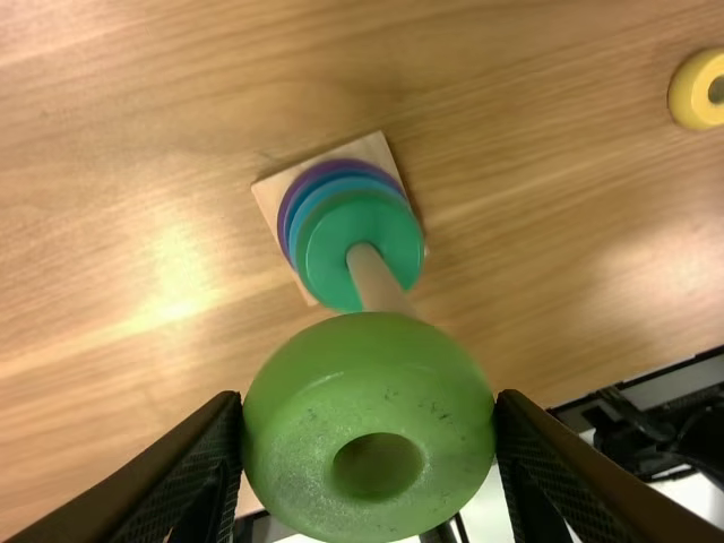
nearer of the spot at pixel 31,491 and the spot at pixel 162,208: spot at pixel 162,208
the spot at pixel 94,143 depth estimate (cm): 25.3
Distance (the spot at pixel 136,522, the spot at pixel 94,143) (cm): 25.8
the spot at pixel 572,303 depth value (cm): 33.8
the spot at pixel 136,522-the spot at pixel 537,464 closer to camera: spot at pixel 136,522
